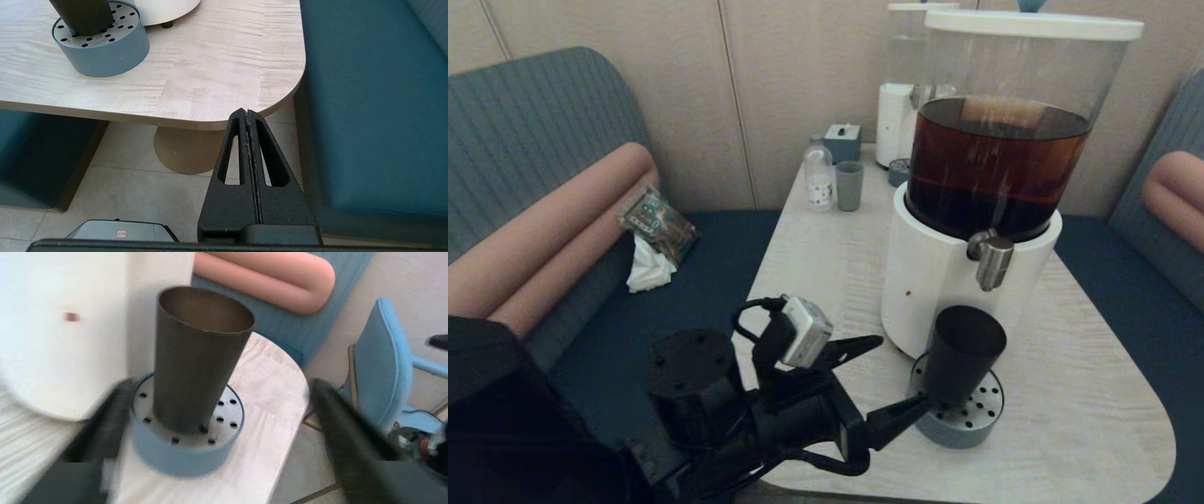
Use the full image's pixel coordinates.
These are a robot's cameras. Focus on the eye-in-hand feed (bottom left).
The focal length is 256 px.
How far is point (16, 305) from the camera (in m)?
0.204
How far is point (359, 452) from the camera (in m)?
0.091
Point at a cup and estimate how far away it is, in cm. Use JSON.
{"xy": [197, 361], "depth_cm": 19.0}
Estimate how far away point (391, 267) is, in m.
0.939
